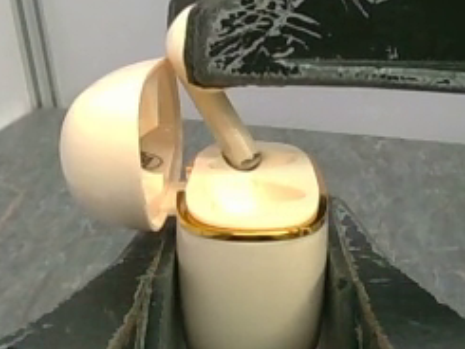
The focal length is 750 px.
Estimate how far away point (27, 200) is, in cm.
74.9
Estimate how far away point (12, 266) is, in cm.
63.6
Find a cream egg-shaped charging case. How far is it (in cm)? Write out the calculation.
Pixel: (249, 226)
Opposite edges: (115, 73), (314, 346)
Size in pixels = sqrt((314 - 115)^2 + (346 - 73)^2) = 338 px
Real size: about 5.0 cm
Depth = focal length * real size / size in pixels = 750 * 5.0 / 338 = 11.1 cm
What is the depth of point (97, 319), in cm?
8.8
